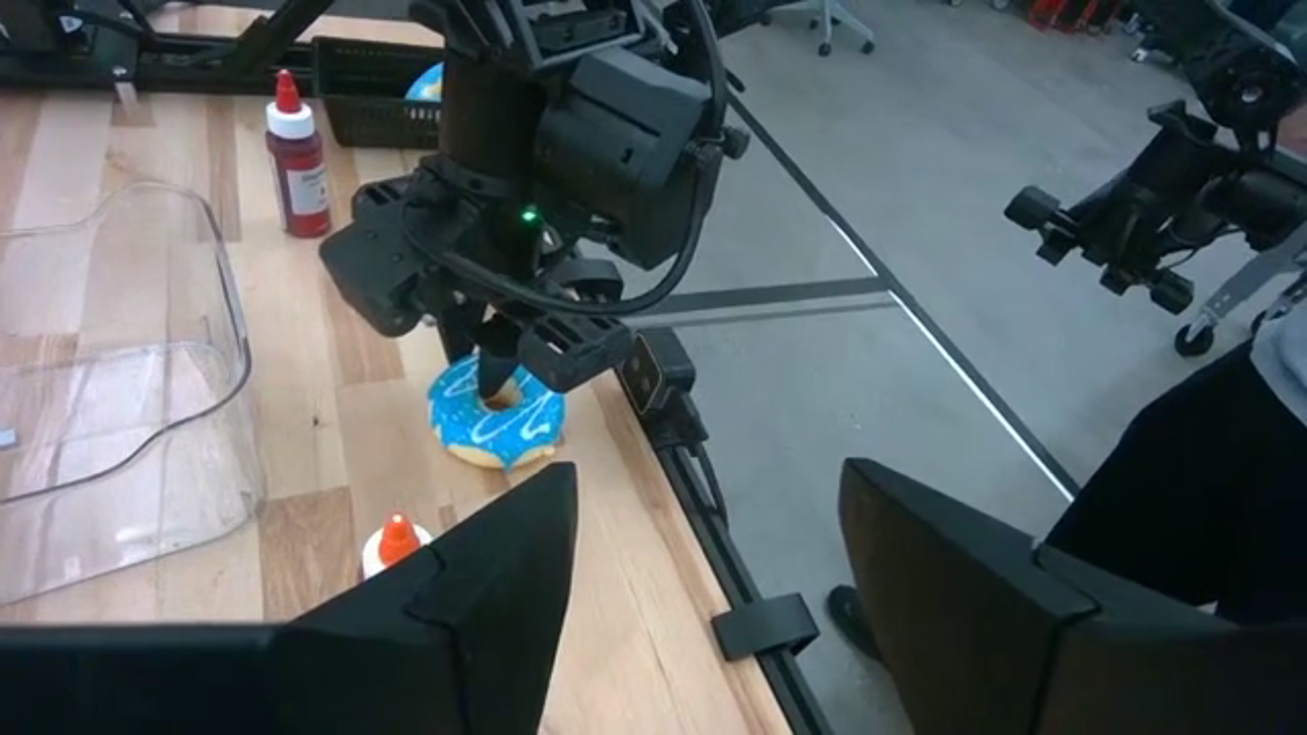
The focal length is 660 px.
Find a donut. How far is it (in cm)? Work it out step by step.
Location: (497, 439)
Edge pixels: (429, 400), (560, 430)
Apparent size = √((560 − 429)² + (430 − 400)²) = 134 px
Actual size ≈ 8.1 cm
Depth = focal length × actual size ÷ apparent size = 660 × 8.1 ÷ 134 = 39.9 cm
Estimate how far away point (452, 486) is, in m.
0.393
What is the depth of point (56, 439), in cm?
35.2
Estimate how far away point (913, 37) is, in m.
4.230
